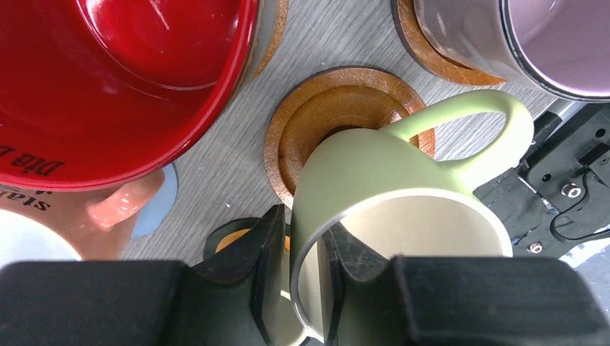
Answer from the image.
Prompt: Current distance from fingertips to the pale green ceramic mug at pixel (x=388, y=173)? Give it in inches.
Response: 2.2

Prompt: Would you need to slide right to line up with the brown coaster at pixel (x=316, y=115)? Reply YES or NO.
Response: YES

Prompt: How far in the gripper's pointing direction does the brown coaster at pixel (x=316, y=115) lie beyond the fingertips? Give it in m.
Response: 0.065

